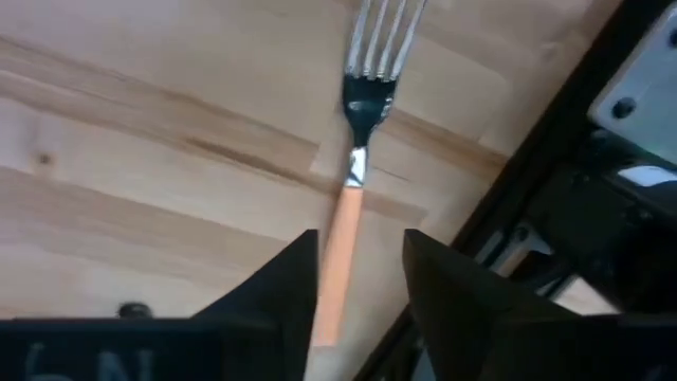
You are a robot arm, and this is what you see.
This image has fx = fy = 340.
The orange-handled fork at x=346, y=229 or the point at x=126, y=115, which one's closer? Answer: The point at x=126, y=115
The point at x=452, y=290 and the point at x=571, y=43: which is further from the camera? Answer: The point at x=571, y=43
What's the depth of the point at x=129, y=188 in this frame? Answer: 162mm
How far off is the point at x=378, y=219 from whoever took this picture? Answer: 185mm
